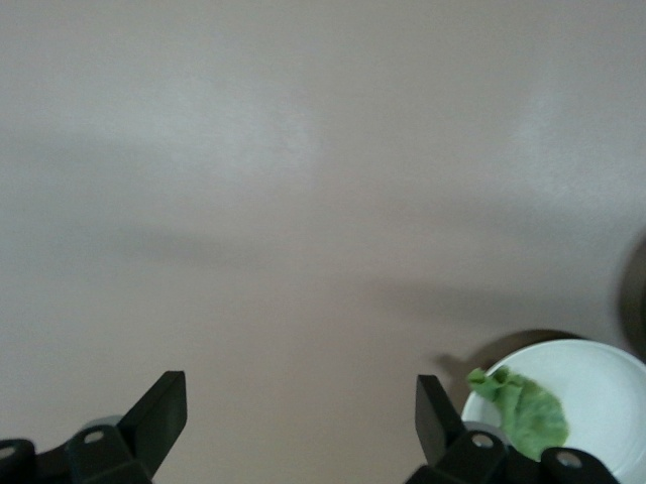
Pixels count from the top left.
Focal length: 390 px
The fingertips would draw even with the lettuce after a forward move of 22.5 centimeters.
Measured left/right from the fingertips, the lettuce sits 21.6 centimeters right.
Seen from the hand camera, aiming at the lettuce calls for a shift down.
